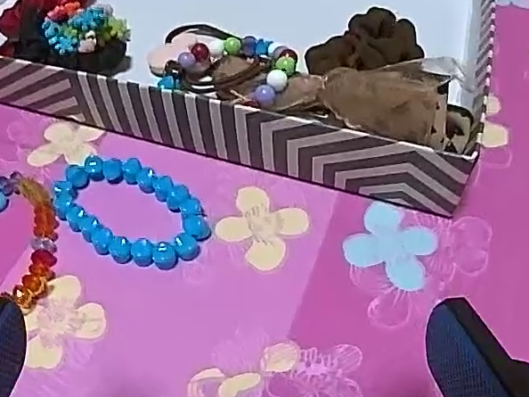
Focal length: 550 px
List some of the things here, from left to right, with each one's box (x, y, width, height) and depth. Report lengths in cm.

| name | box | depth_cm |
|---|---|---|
| blue bead bracelet | [51, 155, 160, 115] | 21.3 |
| colorful bead bracelet | [151, 24, 146, 83] | 27.9 |
| brown scrunchie | [305, 7, 120, 68] | 26.9 |

